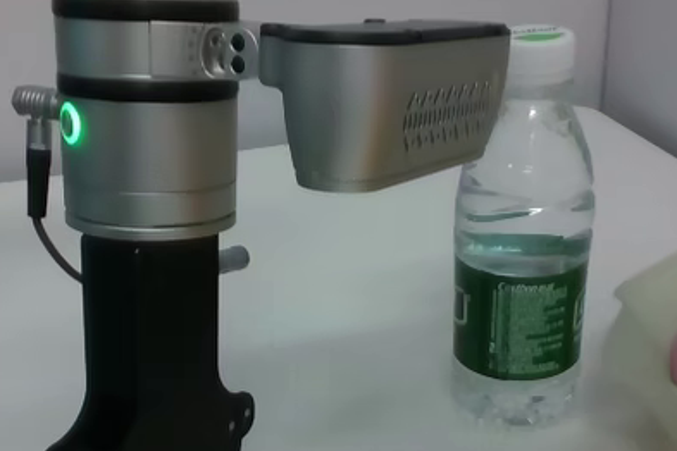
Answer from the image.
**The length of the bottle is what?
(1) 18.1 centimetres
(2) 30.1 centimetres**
(1) 18.1 centimetres

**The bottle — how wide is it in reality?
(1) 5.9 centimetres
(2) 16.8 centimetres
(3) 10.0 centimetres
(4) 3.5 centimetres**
(1) 5.9 centimetres

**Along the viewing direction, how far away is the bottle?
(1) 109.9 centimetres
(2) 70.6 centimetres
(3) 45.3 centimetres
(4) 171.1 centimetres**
(3) 45.3 centimetres

